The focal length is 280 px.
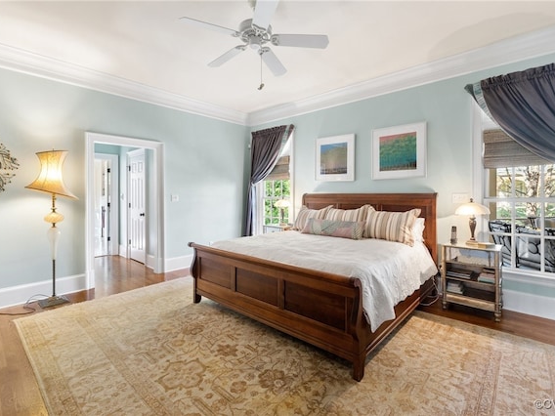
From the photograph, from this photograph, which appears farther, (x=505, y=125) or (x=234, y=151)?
(x=234, y=151)

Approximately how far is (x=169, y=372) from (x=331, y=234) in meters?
2.34

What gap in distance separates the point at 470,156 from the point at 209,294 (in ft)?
11.3

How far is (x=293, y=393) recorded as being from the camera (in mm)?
1834

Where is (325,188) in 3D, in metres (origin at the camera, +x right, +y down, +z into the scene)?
(0.82, -0.32, 4.74)

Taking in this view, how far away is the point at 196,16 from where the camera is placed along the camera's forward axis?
2655mm

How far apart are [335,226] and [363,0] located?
2385 millimetres

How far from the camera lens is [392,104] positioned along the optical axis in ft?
13.1

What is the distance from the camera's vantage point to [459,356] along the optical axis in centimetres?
221

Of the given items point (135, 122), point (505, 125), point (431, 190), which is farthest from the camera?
point (135, 122)

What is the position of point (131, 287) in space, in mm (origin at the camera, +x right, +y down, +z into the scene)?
(-2042, 1116, 4013)

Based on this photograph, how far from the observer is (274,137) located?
17.7ft

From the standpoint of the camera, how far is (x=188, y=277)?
175 inches

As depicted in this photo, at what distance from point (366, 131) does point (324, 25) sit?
1.82m

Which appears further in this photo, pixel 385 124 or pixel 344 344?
pixel 385 124

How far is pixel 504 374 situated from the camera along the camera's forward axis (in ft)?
6.52

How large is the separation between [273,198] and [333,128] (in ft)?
6.07

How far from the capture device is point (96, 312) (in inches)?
123

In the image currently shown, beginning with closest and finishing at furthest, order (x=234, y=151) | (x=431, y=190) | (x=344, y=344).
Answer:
(x=344, y=344)
(x=431, y=190)
(x=234, y=151)

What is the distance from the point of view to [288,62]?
356cm

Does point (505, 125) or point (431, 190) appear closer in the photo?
point (505, 125)

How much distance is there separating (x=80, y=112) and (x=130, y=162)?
192 centimetres

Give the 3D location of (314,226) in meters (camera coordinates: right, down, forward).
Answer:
(0.51, 0.25, 3.88)
